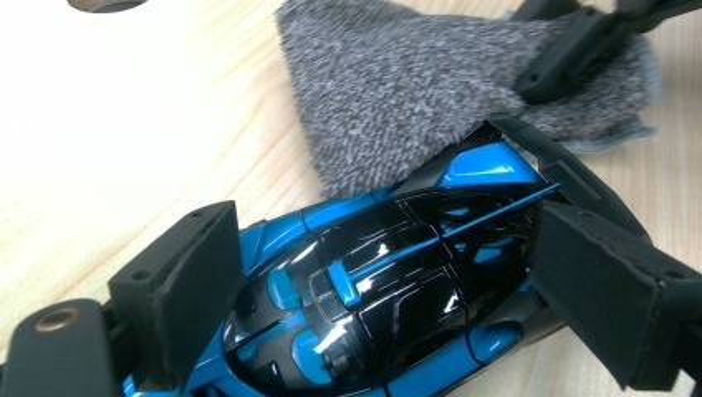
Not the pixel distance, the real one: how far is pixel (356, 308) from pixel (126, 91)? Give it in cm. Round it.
16 cm.

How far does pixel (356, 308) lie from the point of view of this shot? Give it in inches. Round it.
3 in.

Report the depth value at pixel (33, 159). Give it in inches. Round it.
6 in.

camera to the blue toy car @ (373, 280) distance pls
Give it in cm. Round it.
9 cm.

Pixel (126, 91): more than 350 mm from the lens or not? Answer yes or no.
No.

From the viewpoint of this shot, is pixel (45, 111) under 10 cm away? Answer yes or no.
No.

